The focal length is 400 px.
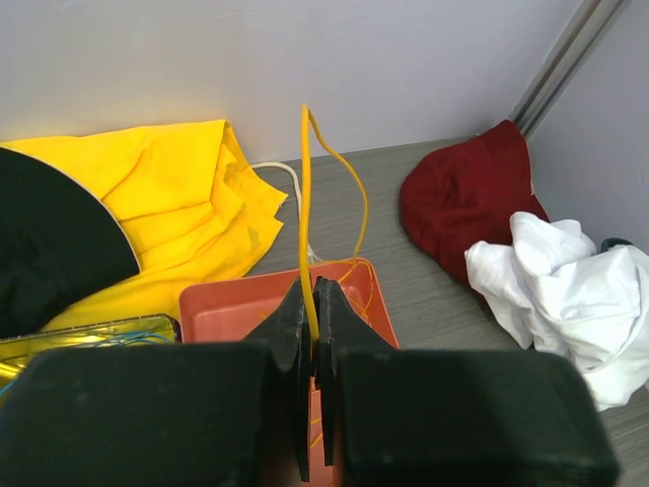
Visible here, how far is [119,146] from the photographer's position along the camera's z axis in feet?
1.270

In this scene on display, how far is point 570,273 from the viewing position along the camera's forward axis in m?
0.368

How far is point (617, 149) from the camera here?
0.453 metres

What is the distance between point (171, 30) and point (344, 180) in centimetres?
25.7

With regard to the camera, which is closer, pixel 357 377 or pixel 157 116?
pixel 357 377

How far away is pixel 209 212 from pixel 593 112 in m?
0.463

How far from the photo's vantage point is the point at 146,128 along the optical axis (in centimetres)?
39.8

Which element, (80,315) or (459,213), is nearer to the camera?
(80,315)

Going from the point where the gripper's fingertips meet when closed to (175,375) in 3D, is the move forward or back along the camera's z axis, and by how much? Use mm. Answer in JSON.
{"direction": "back", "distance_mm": 116}

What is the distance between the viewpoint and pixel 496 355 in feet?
0.112

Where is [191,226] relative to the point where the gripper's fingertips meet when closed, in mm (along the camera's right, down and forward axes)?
(-133, -34, 249)

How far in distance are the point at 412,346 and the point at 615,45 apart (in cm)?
40.0

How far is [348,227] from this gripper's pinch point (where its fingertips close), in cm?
33.2

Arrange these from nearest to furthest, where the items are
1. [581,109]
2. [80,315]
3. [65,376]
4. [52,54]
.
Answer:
[65,376]
[52,54]
[80,315]
[581,109]

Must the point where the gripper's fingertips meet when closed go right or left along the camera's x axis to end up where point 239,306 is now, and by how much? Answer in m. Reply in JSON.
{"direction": "left", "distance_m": 0.086}

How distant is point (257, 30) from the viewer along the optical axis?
362 mm

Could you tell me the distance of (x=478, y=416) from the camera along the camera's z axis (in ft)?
0.101

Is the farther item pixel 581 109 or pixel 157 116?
pixel 581 109

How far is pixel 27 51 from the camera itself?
32.2 cm

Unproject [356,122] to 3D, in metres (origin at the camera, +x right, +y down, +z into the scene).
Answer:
(0.038, -0.152, 0.498)

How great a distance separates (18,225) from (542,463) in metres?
0.441

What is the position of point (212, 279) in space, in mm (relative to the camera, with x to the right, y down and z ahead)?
(-115, 37, 403)

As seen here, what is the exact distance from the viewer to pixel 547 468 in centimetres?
2.9

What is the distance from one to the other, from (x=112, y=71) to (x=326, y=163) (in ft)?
0.867

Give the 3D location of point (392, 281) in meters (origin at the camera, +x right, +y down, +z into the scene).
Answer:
(0.075, 0.043, 0.447)

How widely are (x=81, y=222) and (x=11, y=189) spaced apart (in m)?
0.067

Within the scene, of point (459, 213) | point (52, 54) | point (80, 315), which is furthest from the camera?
point (459, 213)
